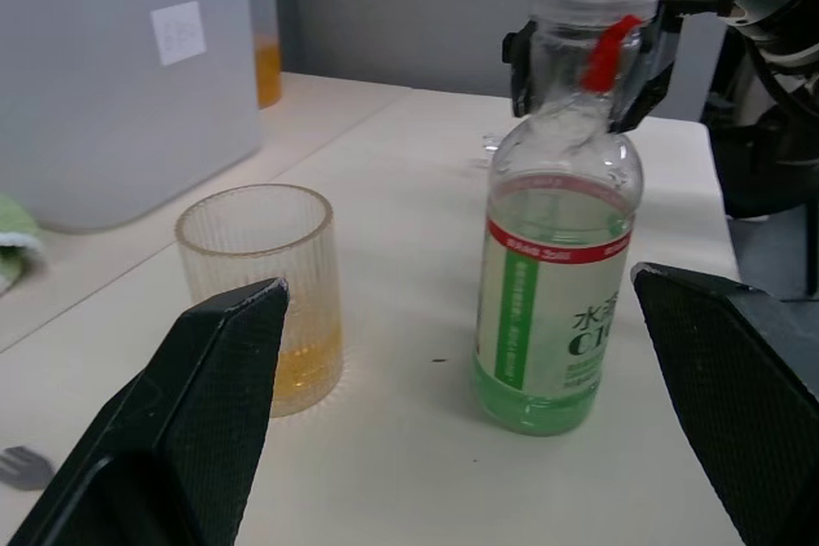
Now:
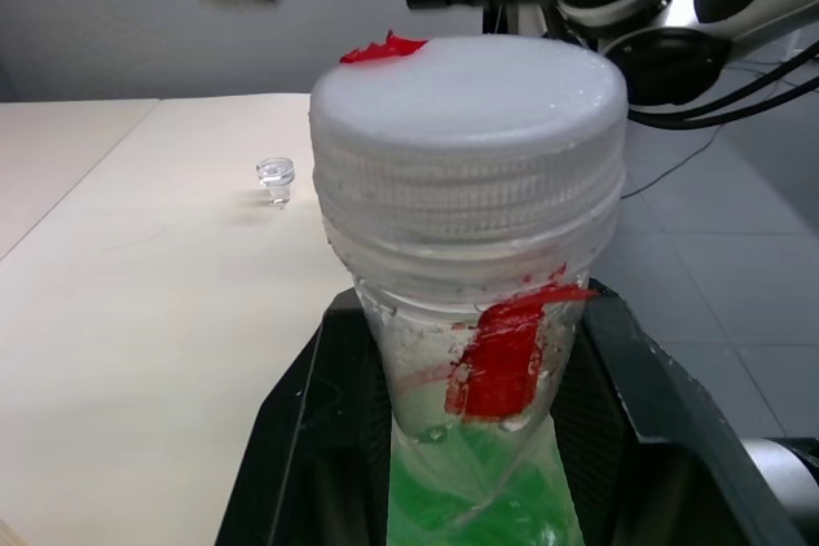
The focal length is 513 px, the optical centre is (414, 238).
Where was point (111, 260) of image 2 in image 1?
[366, 177]
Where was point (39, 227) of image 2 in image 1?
[322, 149]
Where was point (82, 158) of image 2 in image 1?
[353, 115]
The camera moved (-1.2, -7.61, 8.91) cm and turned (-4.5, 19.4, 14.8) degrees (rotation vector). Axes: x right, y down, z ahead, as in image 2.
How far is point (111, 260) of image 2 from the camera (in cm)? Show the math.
Match in image 1: (366, 177)
Lens distortion: small
Corrected for the turn = (366, 177) rotated by (4.5, -19.4, -14.8) degrees = (156, 168)
Disparity in y = 168 - 260 = -92 px
Pixels from centre = 168 - 238 = -70 px
Depth = (focal length · move down - pixels from centre · move ahead) / disparity = (513 · (-7.61) - (-70) · 8.91) / (-92) = (-3903.93 - (-623.7)) / (-92) = -3280.23 / (-92) = 35.7 cm
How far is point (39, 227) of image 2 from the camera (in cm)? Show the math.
Match in image 1: (322, 149)
Lens distortion: small
Corrected for the turn = (322, 149) rotated by (4.5, -19.4, -14.8) degrees = (91, 147)
Disparity in y = 147 - 227 = -80 px
Pixels from centre = 147 - 238 = -91 px
Depth = (focal length · move down - pixels from centre · move ahead) / disparity = (513 · (-7.61) - (-91) · 8.91) / (-80) = (-3903.93 - (-810.81)) / (-80) = -3093.12 / (-80) = 38.7 cm
